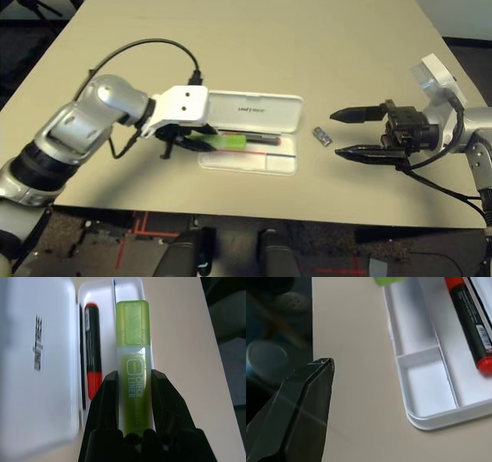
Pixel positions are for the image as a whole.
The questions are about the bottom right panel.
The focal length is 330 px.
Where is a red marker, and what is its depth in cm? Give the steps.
Pixel: (470, 322)
Opposite edges: (461, 325), (480, 318)
Size in pixels = √((480 − 461)² + (325 − 318)²) = 20 px
Real size ≈ 1.6 cm
Depth = focal length × real size ÷ size in pixels = 330 × 1.6 ÷ 20 = 26.4 cm
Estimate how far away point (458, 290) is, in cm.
29.8
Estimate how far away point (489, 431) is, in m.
0.23
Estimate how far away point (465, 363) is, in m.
0.27
